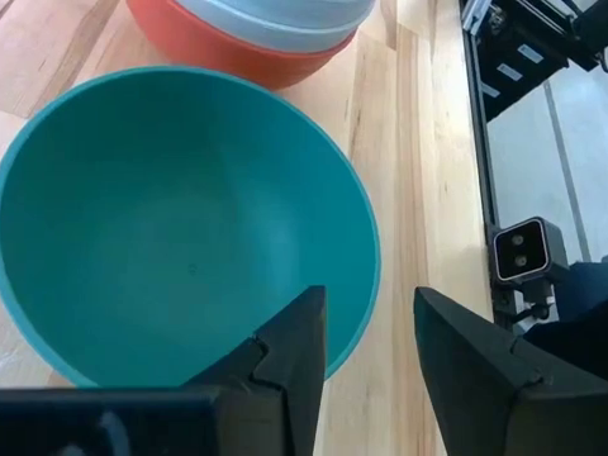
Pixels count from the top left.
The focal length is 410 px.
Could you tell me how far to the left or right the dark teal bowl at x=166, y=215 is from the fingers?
3.9 in to the left

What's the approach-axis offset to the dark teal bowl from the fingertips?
Approximately 4.3 in

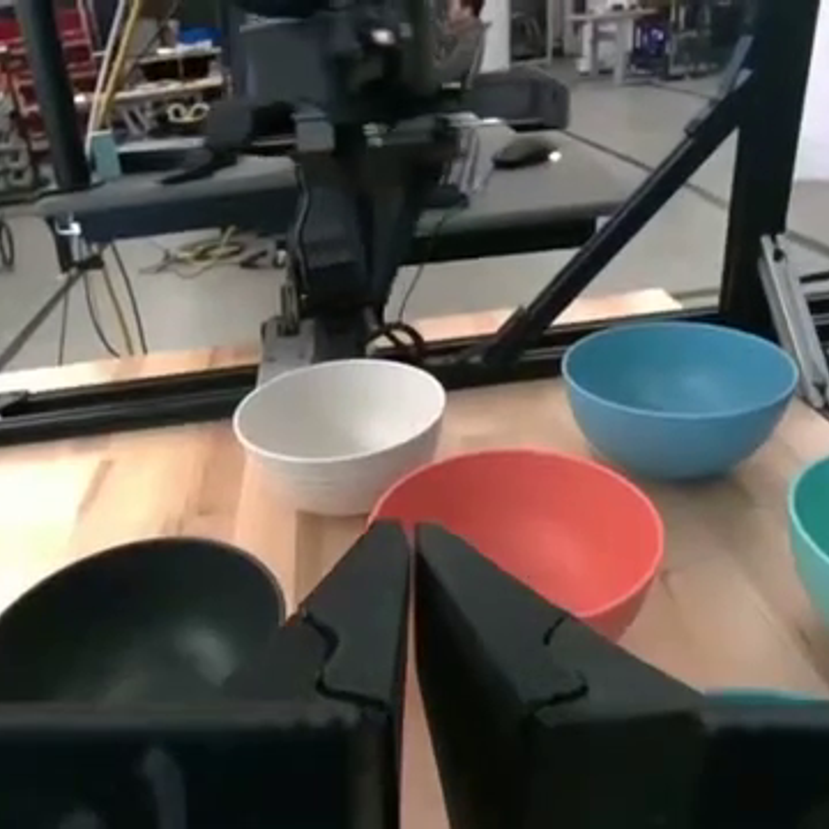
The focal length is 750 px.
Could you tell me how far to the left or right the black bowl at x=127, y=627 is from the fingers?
5.0 in to the left

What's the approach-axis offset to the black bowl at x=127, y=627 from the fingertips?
Approximately 9.8 in

